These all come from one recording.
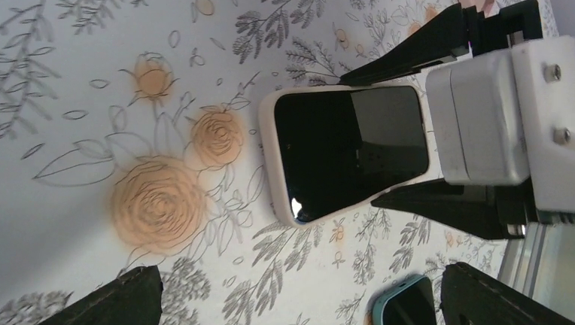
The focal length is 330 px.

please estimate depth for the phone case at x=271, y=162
169 mm.
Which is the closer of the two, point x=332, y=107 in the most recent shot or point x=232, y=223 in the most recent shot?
Point x=232, y=223 in the most recent shot.
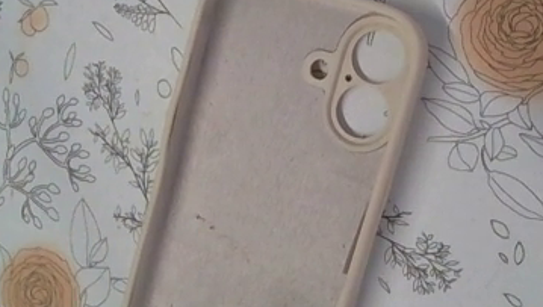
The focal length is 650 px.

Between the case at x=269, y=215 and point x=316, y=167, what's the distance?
24 mm.
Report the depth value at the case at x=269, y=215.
220 mm.
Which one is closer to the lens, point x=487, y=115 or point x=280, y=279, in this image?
Point x=487, y=115.
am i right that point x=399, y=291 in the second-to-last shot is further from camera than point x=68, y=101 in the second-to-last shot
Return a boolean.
True
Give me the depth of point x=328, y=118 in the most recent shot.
208 mm.
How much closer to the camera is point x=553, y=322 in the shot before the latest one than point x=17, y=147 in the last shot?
203 mm.
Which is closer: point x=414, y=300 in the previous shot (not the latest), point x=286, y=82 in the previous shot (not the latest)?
Point x=286, y=82 in the previous shot (not the latest).
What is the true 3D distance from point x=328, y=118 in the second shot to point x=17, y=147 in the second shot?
128 mm.
